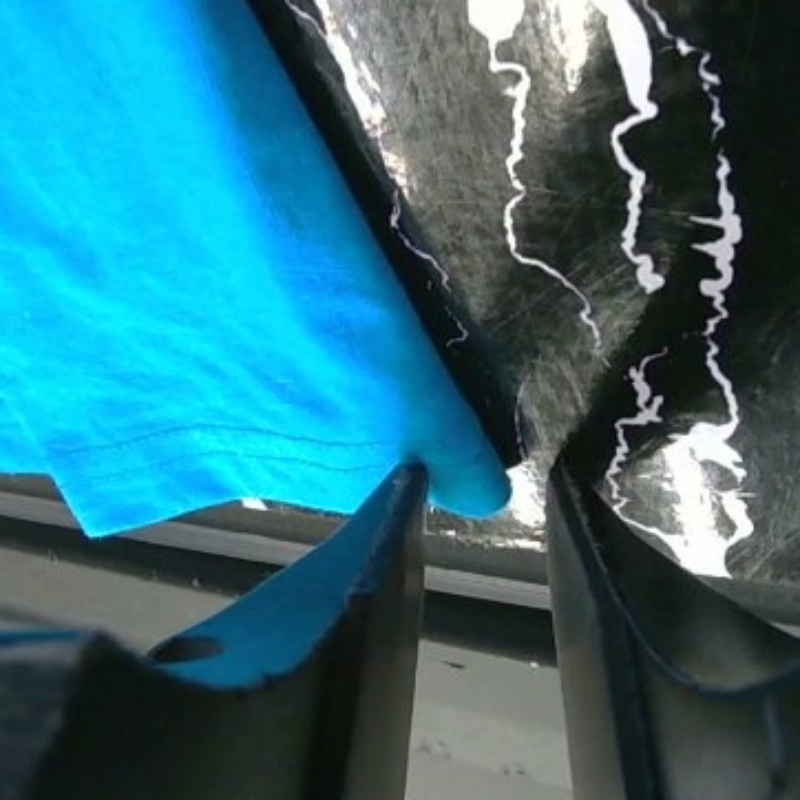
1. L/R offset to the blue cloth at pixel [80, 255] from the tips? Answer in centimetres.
Left by 6.9 cm
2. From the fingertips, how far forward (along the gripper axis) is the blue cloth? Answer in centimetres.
3.0 cm
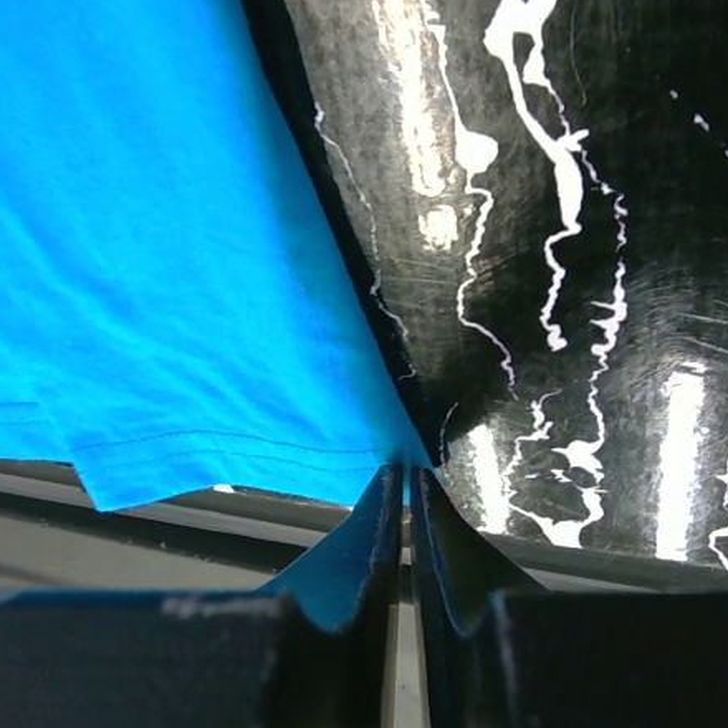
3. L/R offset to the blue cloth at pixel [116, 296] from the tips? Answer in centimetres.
Left by 6.5 cm
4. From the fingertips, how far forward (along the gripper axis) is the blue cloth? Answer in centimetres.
2.9 cm
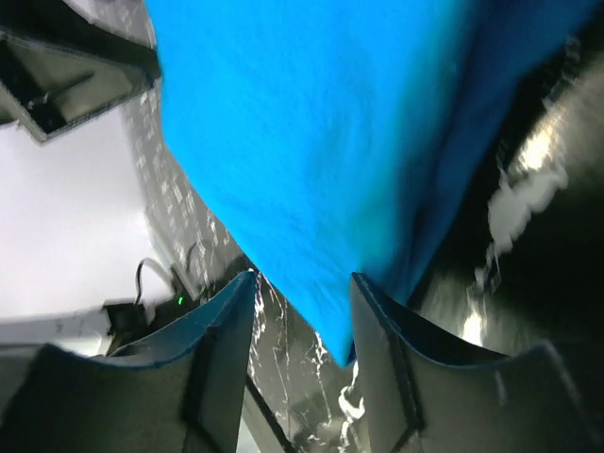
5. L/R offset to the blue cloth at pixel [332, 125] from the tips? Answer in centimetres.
Right by 1.1 cm
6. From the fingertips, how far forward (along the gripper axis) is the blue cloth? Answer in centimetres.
2.8 cm
